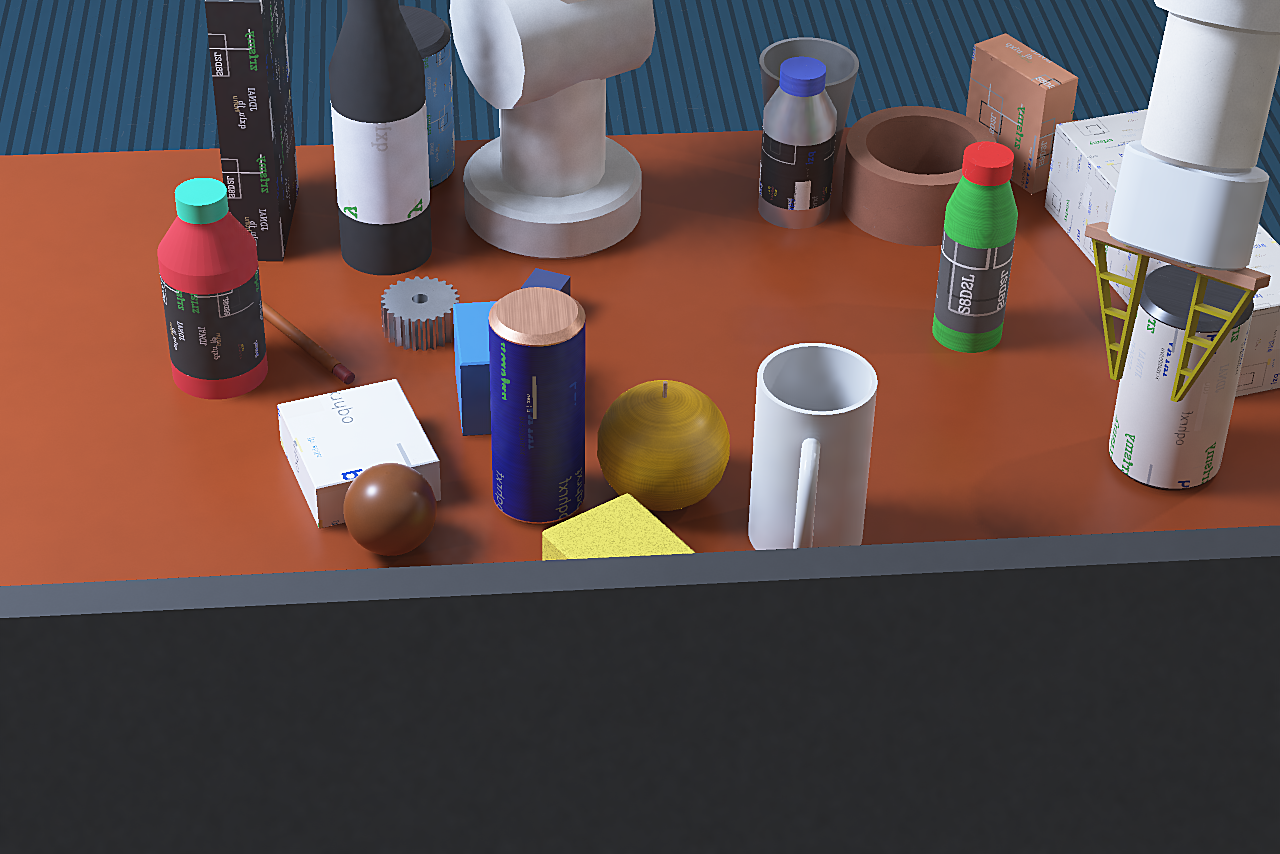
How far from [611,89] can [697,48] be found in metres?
0.179

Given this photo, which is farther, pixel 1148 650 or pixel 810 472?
pixel 810 472

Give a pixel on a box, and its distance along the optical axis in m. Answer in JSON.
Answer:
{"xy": [352, 443], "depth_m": 1.402}

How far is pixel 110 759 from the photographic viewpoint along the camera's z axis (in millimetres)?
1062

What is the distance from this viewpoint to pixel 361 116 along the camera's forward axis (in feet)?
4.979

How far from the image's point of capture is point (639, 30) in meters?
1.548

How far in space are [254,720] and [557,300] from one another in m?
0.365

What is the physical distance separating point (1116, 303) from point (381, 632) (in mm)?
710

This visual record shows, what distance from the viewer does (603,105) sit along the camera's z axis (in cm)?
159.2

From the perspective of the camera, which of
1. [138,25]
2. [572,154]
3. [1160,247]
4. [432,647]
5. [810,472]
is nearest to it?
[432,647]

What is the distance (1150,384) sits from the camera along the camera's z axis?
4.553 feet

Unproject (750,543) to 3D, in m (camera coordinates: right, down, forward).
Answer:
(0.063, 0.066, 1.386)

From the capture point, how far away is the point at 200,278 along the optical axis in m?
1.427

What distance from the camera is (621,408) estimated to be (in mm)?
1378

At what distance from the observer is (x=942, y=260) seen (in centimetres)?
151.2

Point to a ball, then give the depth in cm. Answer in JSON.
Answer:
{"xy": [390, 509], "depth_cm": 133.8}

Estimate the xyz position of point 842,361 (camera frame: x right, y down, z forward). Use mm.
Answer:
(112, -36, 1349)

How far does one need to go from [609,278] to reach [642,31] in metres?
0.162

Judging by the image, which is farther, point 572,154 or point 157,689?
point 572,154
